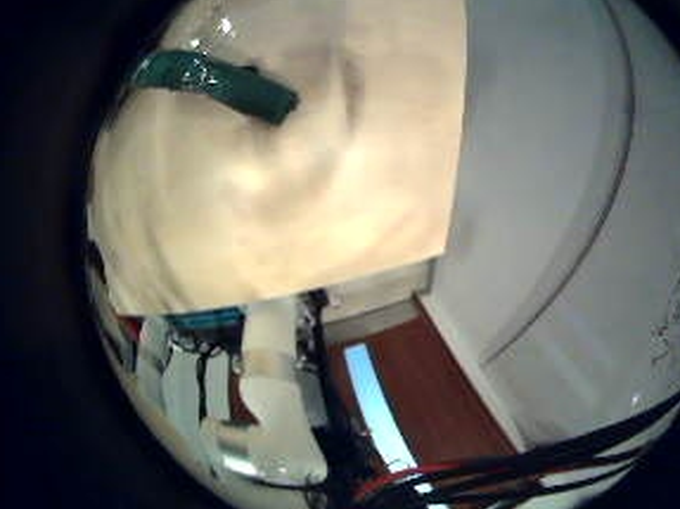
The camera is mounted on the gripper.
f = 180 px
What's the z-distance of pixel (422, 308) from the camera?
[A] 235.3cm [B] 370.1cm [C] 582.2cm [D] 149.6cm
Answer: [D]
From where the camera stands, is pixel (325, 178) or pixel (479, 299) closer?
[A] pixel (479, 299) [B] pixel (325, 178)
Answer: [B]
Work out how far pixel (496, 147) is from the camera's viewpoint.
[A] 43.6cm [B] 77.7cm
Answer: [A]
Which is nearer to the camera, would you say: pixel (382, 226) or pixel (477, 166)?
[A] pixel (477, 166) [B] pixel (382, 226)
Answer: [B]
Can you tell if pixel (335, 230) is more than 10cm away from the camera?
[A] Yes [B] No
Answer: [A]
